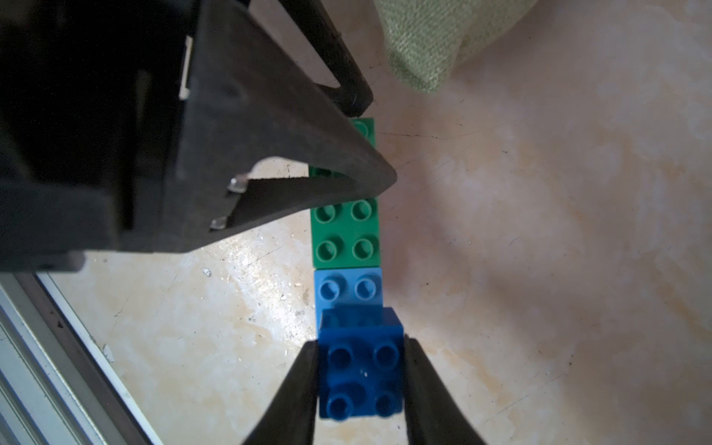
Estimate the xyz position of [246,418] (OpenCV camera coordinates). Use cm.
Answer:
(-8.8, 14.7, 19.7)

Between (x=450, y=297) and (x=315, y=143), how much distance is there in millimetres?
168

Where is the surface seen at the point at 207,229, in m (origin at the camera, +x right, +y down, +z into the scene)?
(-0.046, 0.003, 0.075)

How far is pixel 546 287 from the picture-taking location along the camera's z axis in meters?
0.186

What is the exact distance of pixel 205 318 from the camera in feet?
0.656

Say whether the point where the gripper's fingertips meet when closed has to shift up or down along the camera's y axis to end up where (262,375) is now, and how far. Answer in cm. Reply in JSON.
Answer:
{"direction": "down", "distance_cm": 6.4}

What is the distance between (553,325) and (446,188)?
4.84 inches

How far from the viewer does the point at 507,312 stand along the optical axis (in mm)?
188

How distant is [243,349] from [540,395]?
0.748 feet

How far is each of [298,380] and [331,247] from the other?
0.168 ft

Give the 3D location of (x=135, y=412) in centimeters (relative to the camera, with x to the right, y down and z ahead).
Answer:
(-17.9, 14.6, 20.1)

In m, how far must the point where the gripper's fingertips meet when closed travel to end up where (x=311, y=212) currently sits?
0.061

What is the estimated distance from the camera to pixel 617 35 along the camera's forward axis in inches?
7.33

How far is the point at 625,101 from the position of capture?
0.607 feet

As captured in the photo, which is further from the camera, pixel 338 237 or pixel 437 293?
pixel 437 293

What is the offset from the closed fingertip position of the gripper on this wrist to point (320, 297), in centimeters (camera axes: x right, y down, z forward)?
(-1.7, -1.9, 1.4)

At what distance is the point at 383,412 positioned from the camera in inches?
3.56

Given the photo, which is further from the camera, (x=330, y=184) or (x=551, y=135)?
(x=551, y=135)

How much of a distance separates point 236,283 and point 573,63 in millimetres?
305

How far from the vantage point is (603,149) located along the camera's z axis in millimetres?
185

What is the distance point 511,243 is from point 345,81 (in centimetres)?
16.1

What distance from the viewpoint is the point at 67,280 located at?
20.6 cm

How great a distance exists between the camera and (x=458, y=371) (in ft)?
0.620

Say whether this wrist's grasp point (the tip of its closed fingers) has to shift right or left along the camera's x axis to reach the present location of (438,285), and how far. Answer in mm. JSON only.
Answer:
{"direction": "right", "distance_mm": 61}

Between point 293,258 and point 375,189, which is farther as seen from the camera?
point 293,258
